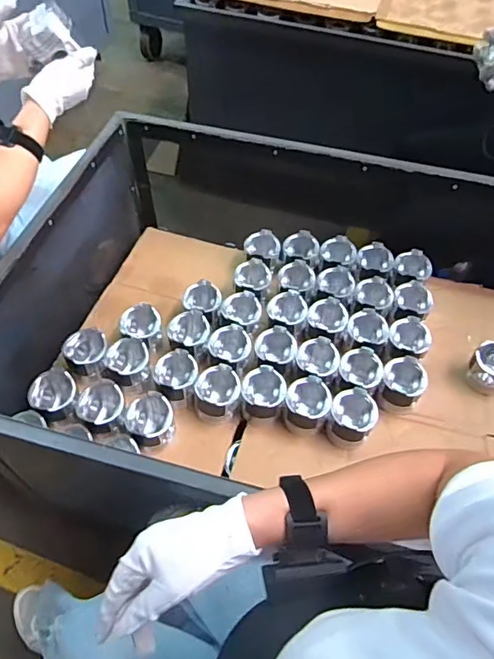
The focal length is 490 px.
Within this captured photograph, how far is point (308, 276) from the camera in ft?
3.52

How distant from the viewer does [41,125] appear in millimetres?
757

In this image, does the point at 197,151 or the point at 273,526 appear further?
the point at 197,151

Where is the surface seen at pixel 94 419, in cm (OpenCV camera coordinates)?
(-28.0, 16.5, 90.7)

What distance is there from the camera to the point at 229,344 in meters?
0.99

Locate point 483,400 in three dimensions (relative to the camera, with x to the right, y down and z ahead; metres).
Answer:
(0.467, 0.139, 0.976)

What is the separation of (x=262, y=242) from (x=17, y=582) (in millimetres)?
943

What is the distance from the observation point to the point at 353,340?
993 millimetres

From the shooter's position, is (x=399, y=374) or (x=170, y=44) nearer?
(x=399, y=374)

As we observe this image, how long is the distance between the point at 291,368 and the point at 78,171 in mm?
560

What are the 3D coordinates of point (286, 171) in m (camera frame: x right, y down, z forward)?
(0.127, -0.505, 1.578)

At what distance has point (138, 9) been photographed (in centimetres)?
232.8

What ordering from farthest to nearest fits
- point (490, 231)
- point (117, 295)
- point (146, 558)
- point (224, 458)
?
1. point (490, 231)
2. point (117, 295)
3. point (224, 458)
4. point (146, 558)

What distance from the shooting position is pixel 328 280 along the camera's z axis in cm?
107.6

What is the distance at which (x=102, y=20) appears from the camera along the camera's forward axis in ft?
6.88

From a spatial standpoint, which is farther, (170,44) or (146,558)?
(170,44)

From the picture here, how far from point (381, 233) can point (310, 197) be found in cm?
25.5

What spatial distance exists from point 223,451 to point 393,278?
0.53 meters

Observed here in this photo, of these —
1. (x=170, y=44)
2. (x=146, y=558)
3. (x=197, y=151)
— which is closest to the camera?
(x=146, y=558)

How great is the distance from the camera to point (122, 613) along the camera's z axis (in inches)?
16.28

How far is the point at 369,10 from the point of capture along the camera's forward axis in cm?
136.1

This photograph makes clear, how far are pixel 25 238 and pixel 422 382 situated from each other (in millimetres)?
759

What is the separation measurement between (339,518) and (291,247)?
80.2cm
